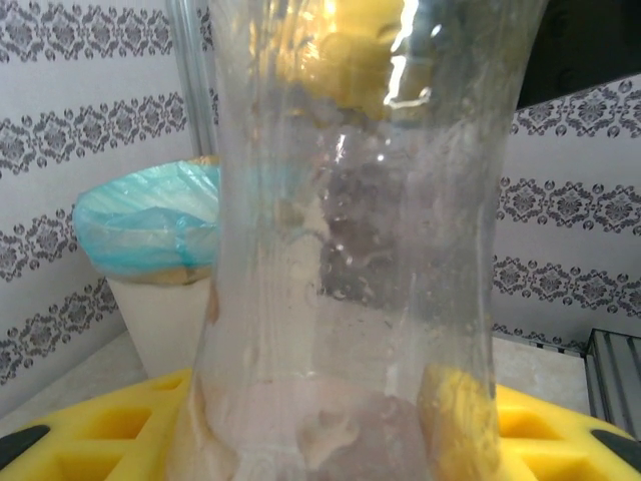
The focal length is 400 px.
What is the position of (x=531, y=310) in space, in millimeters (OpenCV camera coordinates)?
(365, 111, 657)

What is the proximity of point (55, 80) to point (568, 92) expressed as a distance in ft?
2.113

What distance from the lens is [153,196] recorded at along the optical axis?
0.515 meters

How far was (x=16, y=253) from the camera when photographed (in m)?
0.537

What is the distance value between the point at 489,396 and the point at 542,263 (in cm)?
63.2

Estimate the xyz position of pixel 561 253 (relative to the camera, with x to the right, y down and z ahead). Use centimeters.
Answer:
(37.9, 1.4, 59.8)

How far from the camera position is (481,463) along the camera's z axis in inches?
2.40

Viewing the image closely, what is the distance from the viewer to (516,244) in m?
0.624

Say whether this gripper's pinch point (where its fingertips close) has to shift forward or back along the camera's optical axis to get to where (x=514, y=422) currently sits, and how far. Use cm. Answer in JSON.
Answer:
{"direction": "back", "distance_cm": 2.2}

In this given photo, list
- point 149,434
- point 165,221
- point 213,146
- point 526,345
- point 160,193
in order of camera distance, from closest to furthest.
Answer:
point 149,434 < point 165,221 < point 160,193 < point 526,345 < point 213,146

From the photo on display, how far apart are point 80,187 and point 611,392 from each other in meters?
0.809

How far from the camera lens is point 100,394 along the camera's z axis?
56.3 centimetres

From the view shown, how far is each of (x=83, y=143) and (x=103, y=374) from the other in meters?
0.354

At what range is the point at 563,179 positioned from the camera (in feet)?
1.827

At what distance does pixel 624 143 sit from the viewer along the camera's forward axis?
0.508 metres

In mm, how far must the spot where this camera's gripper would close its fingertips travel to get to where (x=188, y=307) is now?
285

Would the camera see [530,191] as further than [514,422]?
Yes

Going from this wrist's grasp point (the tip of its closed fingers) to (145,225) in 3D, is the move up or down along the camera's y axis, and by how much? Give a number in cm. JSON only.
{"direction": "up", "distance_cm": 4.9}

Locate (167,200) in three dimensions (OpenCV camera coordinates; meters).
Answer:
(-0.197, -0.058, 0.531)

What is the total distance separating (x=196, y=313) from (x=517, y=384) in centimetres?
44.3

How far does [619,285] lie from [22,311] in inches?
34.27

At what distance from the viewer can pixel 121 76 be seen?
0.636 meters

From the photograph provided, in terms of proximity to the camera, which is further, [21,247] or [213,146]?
[213,146]

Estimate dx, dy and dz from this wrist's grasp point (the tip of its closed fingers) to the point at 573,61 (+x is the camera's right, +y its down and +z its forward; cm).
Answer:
(7.3, -8.6, 1.7)

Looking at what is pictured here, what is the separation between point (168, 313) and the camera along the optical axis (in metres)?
0.362

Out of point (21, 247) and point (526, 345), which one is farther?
point (526, 345)

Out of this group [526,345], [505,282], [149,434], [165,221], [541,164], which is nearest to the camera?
[149,434]
